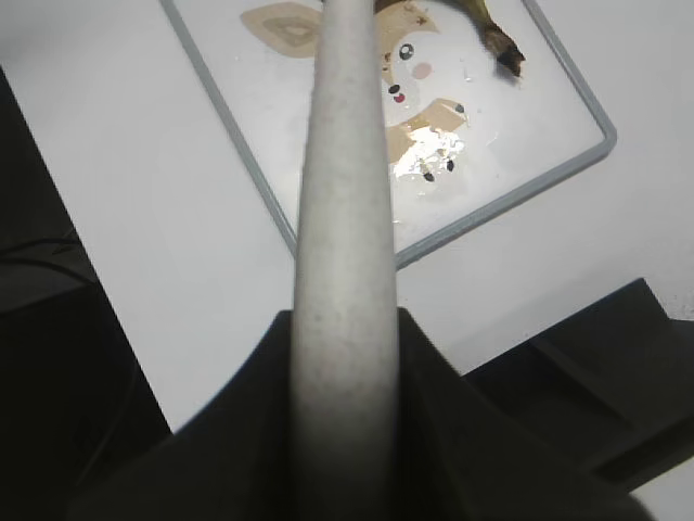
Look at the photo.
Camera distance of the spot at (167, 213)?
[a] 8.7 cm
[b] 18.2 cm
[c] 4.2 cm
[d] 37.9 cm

d

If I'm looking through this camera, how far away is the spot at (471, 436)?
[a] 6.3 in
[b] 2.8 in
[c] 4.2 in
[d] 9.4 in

b

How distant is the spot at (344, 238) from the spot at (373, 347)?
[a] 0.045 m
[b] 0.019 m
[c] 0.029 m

b

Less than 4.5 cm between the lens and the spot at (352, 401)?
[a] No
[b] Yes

a

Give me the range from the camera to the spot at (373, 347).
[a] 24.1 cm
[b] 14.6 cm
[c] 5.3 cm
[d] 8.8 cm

d

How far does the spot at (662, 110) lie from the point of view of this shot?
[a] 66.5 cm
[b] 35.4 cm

b

